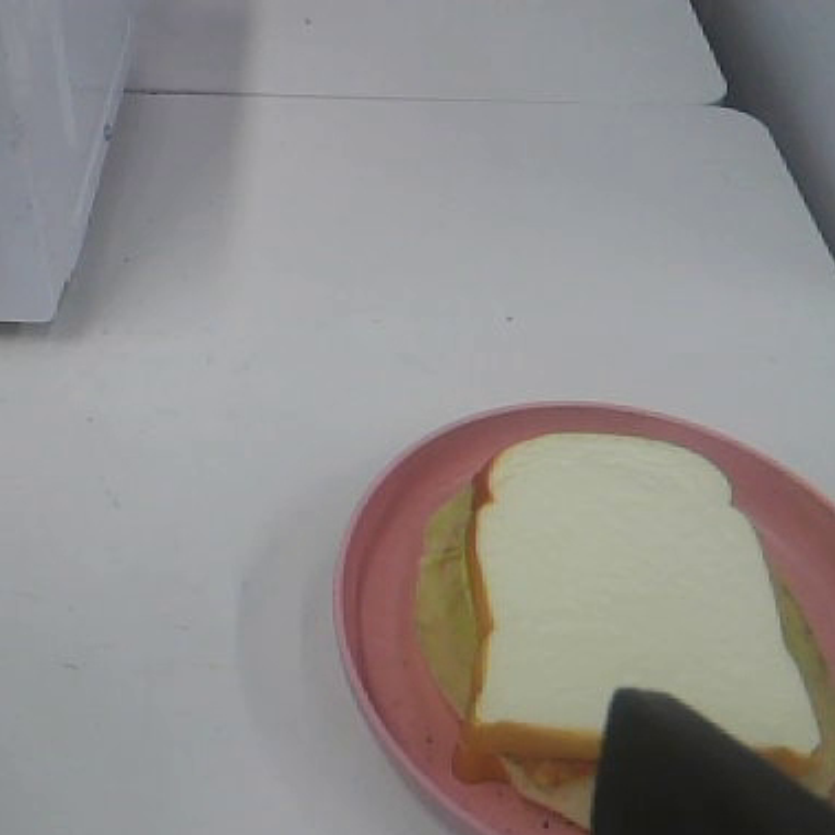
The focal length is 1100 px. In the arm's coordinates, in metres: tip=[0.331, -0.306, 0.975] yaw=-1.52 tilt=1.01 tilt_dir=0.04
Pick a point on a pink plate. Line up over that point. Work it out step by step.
Pink plate: pixel (380, 587)
Where the gripper would land: below the picture
Gap right in the picture ≈ 0.049 m
Gap up in the picture ≈ 0.177 m
Picture right, in the arm's axes = (cos(yaw), sin(yaw)) = (cos(-1.52), sin(-1.52)) = (0.051, -0.999)
Picture up, in the arm's axes = (-sin(yaw), cos(yaw)) = (0.999, 0.051)
Move = gap right × picture right + gap up × picture up = 0.049 × (0.051, -0.999) + 0.177 × (0.999, 0.051) = (0.179, -0.040) m
Goal = tip + move = (0.331, -0.306) + (0.179, -0.040) = (0.510, -0.346) m
Distance to move = √(0.179² + (-0.040)²) = 0.183 m
Already lined up (within 0.02 m)? 0.183 ≥ 0.02, so no
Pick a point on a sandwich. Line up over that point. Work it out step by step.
Sandwich: pixel (620, 595)
Where the gripper would land: below the picture
Gap right in the picture ≈ 0.125 m
Gap up in the picture ≈ 0.148 m
Picture right, in the arm's axes = (cos(yaw), sin(yaw)) = (cos(-1.52), sin(-1.52)) = (0.051, -0.999)
Picture up, in the arm's axes = (-sin(yaw), cos(yaw)) = (0.999, 0.051)
Move = gap right × picture right + gap up × picture up = 0.125 × (0.051, -0.999) + 0.148 × (0.999, 0.051) = (0.154, -0.117) m
Goal = tip + move = (0.331, -0.306) + (0.154, -0.117) = (0.485, -0.423) m
Distance to move = √(0.154² + (-0.117)²) = 0.193 m
Already lined up (within 0.02 m)? 0.193 ≥ 0.02, so no
